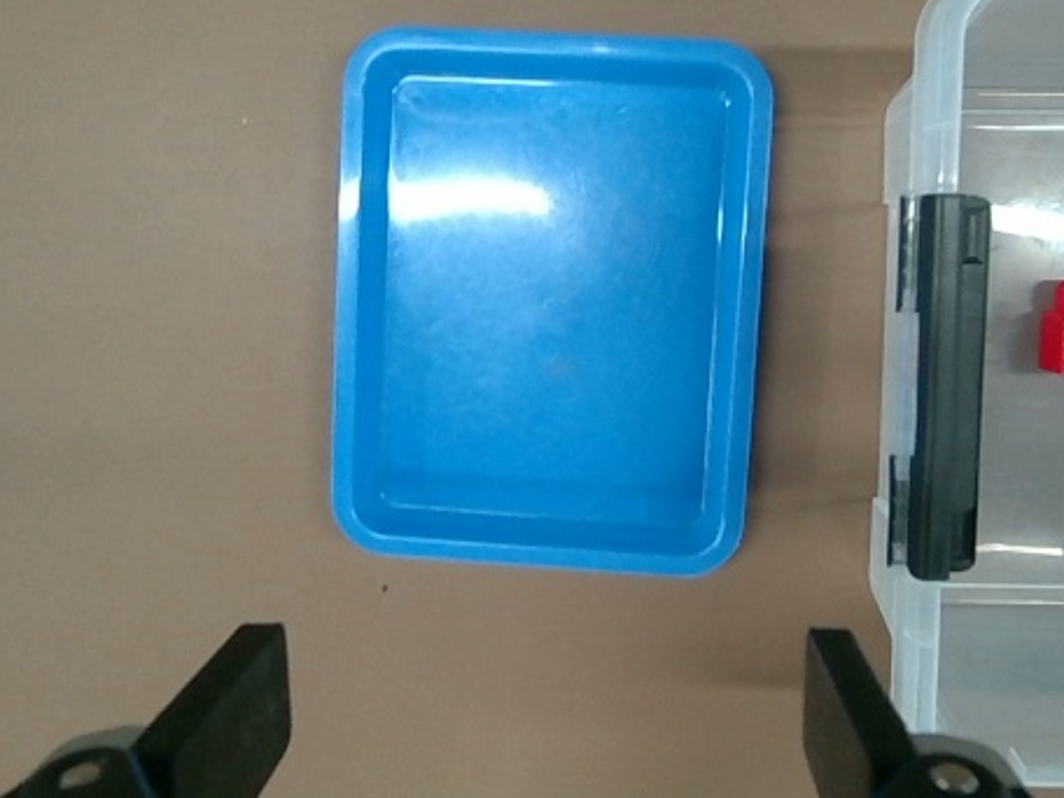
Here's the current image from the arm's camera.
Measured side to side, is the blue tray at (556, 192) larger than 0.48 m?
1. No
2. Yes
1. No
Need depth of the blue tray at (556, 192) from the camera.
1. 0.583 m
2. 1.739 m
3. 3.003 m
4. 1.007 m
1. 0.583 m
